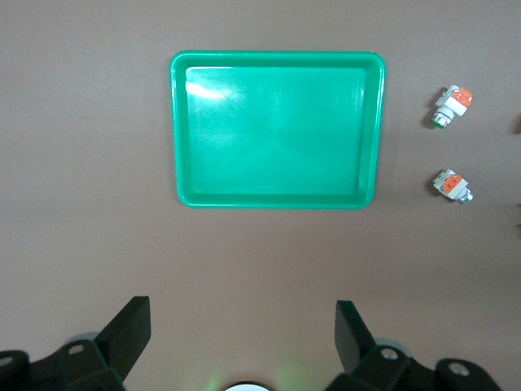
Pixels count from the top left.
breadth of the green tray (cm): 33.4
